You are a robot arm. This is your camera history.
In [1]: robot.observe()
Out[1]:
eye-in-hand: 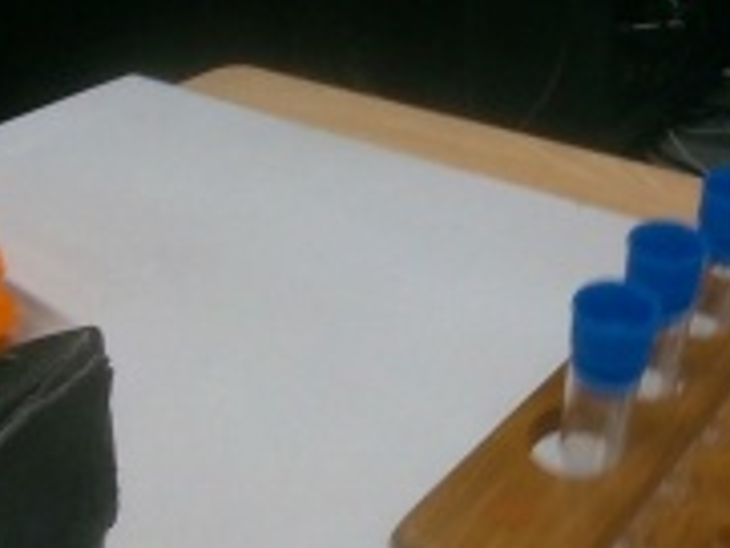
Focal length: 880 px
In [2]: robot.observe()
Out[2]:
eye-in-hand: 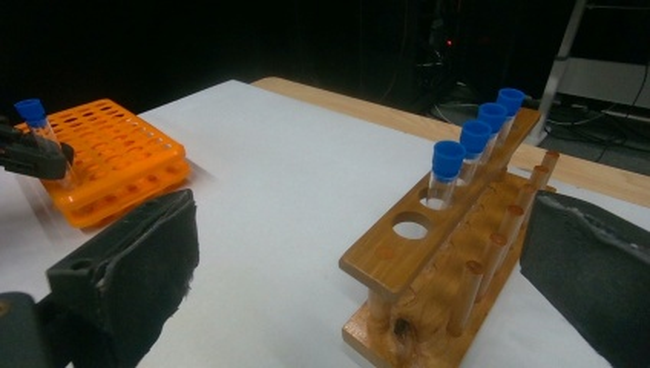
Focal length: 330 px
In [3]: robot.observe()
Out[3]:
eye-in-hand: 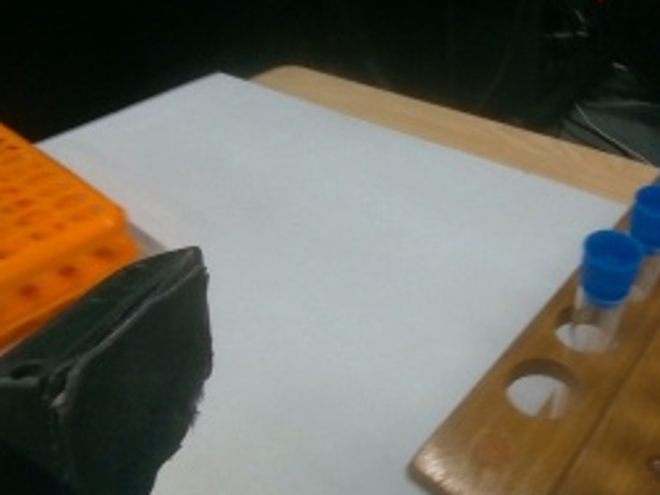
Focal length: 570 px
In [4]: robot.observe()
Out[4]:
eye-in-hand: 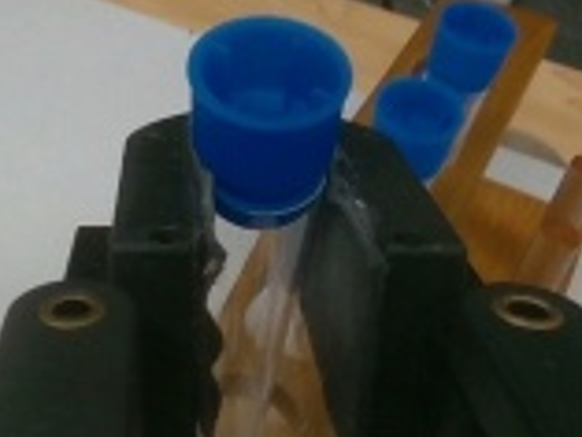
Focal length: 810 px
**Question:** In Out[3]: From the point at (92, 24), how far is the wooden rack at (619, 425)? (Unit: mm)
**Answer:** roughly 1126 millimeters

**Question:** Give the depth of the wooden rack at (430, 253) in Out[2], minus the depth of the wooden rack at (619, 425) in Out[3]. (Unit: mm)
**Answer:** -51 millimeters

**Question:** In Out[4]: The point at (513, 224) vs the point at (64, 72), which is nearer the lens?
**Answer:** the point at (513, 224)

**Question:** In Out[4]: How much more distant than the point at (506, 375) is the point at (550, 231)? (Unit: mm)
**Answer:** roughly 147 millimeters

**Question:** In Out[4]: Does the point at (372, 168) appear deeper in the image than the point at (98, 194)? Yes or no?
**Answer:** no

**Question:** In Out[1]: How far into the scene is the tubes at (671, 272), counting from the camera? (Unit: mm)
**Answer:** roughly 174 millimeters

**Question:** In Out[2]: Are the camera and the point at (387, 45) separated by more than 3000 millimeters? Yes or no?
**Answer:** no

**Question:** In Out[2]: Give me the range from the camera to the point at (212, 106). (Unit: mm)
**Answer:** roughly 573 millimeters

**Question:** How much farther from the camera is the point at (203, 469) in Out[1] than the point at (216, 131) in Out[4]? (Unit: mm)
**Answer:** 247 millimeters

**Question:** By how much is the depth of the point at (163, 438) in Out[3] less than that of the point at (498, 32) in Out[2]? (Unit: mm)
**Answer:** 1429 millimeters

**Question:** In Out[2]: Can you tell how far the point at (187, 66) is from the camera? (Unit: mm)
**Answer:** roughly 1200 millimeters

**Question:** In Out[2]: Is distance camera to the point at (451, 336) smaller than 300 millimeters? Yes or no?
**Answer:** yes

